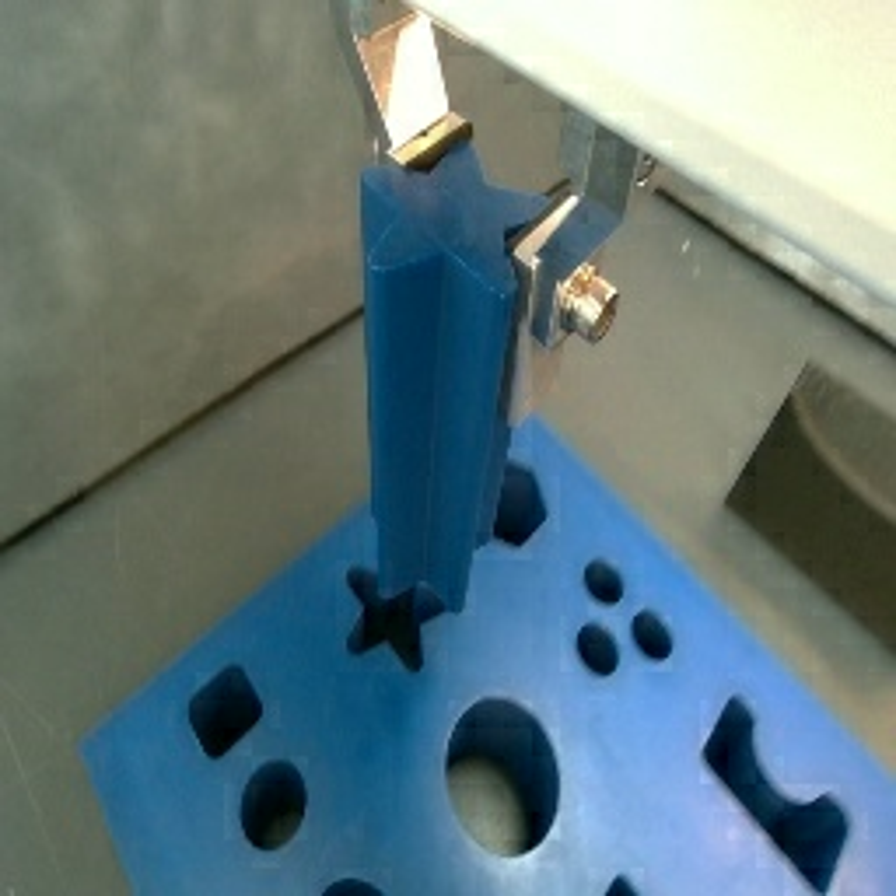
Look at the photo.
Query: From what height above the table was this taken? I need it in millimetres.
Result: 257 mm.
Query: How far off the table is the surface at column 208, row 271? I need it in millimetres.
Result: 46 mm.
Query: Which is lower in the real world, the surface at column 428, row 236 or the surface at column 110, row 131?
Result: The surface at column 110, row 131.
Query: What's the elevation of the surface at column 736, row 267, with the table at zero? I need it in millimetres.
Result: 0 mm.
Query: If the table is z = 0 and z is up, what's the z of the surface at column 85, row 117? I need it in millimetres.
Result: 108 mm.
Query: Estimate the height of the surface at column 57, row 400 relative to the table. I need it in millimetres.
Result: 32 mm.
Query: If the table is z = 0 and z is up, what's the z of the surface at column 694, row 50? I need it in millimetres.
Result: 235 mm.
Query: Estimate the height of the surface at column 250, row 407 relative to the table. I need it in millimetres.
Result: 0 mm.
